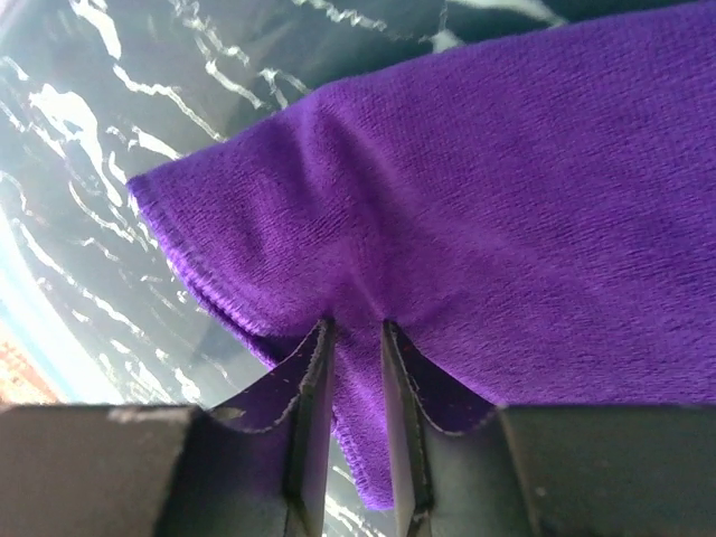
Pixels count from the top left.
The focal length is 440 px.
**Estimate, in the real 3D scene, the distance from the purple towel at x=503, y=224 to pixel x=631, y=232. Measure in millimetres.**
Roughly 28 millimeters

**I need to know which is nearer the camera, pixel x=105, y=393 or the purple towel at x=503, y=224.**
The purple towel at x=503, y=224

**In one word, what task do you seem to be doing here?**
Folding

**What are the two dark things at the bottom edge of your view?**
They are the fingers of my gripper.

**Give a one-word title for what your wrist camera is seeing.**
Cloth

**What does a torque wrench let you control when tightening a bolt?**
How tightly it's turned

